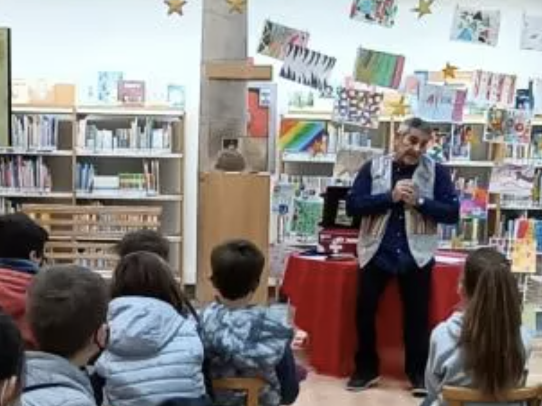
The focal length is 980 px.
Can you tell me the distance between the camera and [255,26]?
8.76 metres

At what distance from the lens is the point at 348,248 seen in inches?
233

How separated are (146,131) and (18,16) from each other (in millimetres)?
1495

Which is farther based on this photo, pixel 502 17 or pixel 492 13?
pixel 502 17

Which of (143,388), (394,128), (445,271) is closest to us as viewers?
(143,388)

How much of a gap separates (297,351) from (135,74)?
360 cm

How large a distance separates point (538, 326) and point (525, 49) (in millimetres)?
2053

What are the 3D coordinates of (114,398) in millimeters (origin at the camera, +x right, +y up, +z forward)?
(-460, -578, 2901)

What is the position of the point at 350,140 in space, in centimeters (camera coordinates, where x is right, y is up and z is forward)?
(68, 53, 843)

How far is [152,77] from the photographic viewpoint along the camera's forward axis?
875cm

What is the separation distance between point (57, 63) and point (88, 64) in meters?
0.26

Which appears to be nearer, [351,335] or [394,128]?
[351,335]

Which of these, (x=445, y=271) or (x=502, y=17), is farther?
(x=502, y=17)

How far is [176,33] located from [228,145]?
9.42 feet

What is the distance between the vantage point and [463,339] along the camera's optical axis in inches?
128

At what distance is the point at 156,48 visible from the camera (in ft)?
28.7

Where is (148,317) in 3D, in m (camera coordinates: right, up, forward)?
(-0.36, -0.34, 2.94)

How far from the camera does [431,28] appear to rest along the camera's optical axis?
8682 mm

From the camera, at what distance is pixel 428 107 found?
6.33 meters

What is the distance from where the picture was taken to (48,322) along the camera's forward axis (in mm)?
2233

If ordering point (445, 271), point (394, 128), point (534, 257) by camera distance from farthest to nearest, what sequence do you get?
1. point (394, 128)
2. point (534, 257)
3. point (445, 271)

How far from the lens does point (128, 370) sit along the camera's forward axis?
9.54 ft

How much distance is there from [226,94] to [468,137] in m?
2.87
